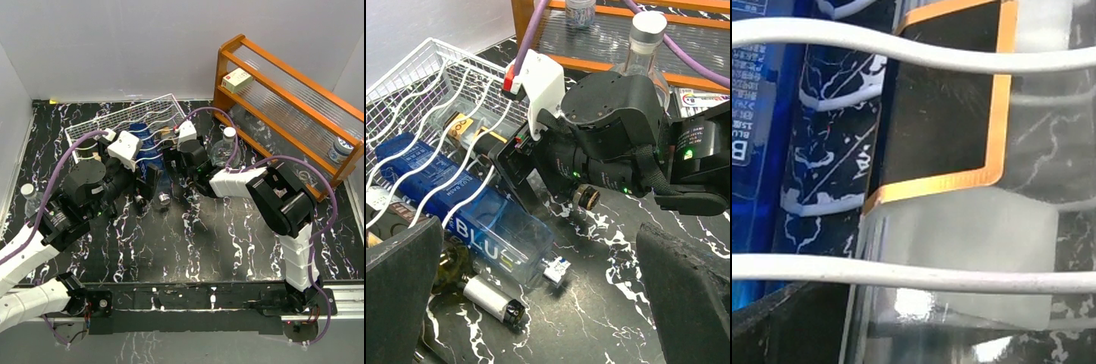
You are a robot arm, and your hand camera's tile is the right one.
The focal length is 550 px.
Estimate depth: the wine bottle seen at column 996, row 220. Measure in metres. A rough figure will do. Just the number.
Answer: 0.11
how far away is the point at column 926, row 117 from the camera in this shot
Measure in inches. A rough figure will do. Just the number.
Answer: 5
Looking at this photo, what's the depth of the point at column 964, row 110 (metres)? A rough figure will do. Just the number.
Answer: 0.12
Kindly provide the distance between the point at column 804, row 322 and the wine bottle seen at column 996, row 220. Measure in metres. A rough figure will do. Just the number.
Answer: 0.05
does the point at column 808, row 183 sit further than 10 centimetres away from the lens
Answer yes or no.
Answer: Yes
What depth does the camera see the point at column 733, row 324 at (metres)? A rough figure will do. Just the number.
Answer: 0.11
